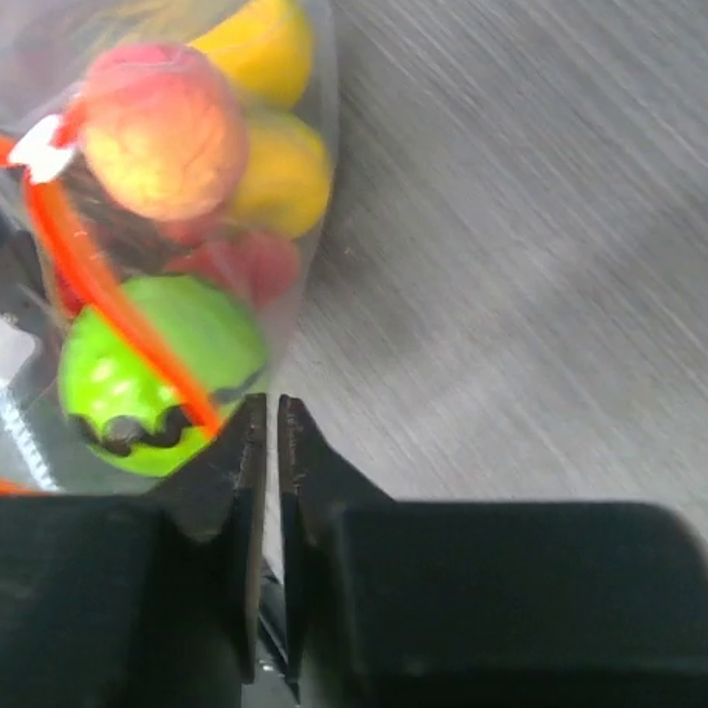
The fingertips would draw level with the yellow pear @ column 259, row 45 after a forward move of 21.4 centimetres.
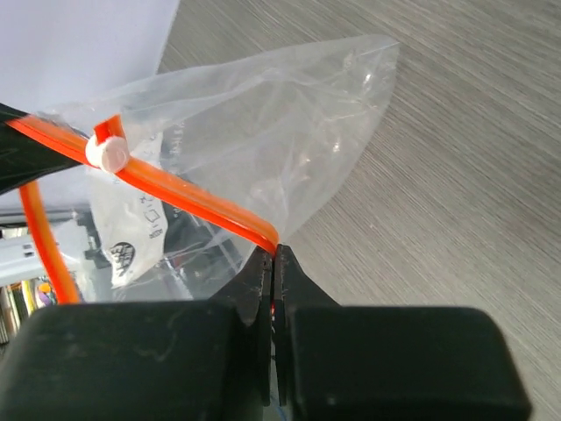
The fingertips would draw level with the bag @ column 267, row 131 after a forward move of 26.4 centimetres.
